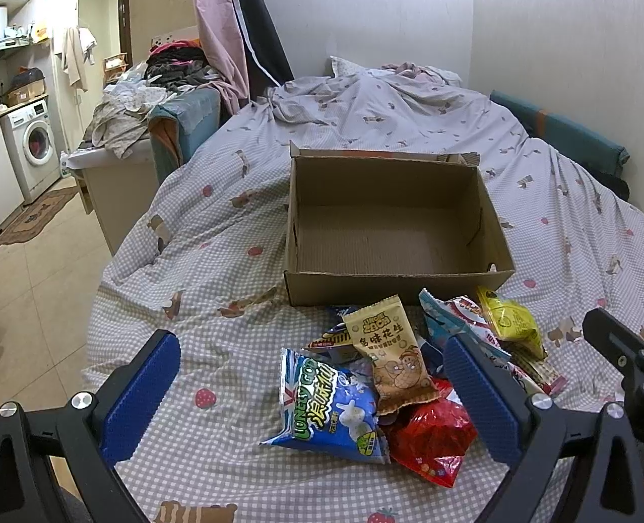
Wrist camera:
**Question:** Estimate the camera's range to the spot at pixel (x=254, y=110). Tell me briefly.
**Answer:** Its depth is about 1.032 meters.

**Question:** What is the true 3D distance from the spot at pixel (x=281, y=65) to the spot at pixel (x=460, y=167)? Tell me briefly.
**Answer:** Roughly 1.244 meters.

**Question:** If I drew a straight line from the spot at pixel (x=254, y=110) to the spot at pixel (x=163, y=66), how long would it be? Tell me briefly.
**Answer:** My estimate is 0.383 meters.

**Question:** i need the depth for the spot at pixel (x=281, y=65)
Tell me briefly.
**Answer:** The depth is 1.274 meters.

